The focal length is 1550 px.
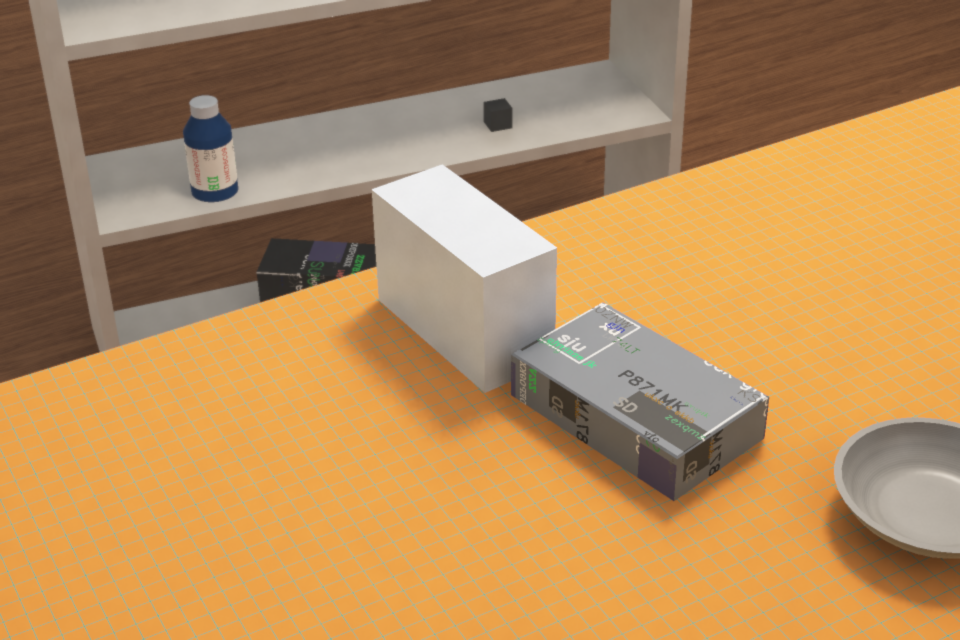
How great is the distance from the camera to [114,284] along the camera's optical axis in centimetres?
202.8

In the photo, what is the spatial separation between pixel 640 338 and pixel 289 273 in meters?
1.262

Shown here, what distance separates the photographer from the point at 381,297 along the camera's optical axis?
737mm

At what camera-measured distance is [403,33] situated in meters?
2.638

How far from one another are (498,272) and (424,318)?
68mm

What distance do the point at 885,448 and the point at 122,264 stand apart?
1577 millimetres

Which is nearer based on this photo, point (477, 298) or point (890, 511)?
point (890, 511)

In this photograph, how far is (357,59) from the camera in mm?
2559

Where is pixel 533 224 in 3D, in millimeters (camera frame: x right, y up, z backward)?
(27, 49, -794)

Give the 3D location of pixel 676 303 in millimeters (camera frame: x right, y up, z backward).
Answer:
(93, 8, -735)

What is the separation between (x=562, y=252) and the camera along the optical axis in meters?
0.773

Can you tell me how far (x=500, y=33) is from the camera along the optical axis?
2.633 meters

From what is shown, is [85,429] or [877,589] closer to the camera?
[877,589]

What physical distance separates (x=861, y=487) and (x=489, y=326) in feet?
0.548

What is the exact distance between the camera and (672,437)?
0.618 m

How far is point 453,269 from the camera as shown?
26.20 inches

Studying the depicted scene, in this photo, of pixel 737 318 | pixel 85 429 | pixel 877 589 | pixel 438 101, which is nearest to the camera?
pixel 877 589
